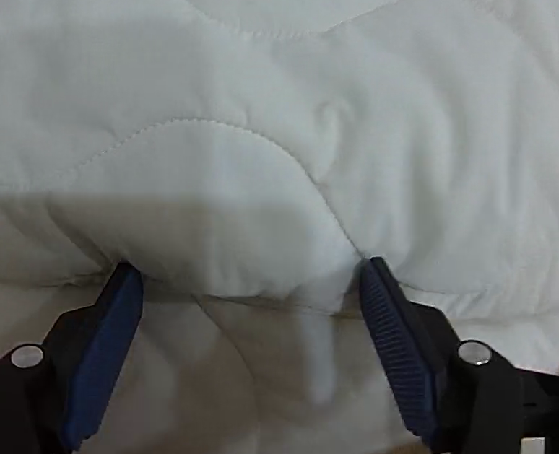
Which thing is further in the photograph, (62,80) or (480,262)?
(480,262)

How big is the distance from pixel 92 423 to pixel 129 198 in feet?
0.18

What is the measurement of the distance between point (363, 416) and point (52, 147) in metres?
0.11

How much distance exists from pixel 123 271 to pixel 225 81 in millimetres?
55

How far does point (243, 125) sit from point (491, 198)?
0.254 ft

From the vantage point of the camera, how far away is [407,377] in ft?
0.29

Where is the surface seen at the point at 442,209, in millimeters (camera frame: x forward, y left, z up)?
(122, -46, 4)

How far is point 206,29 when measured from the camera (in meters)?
0.11

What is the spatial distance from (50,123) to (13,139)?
12 mm

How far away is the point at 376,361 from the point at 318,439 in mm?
27

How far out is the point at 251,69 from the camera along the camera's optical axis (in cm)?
11.1

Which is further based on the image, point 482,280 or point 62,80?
point 482,280

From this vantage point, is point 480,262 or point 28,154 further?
point 480,262

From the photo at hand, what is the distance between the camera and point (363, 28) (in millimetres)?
123

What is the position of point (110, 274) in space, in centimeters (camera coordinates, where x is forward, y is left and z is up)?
(11.6, 4.6, -1.4)

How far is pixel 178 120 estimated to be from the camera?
0.11 m

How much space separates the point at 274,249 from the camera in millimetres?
112

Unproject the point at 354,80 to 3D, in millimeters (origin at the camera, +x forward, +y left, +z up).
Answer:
(118, -21, 40)

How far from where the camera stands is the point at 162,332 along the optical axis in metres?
0.12

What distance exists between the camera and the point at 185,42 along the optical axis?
10.9cm

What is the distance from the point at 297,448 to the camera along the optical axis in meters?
0.11
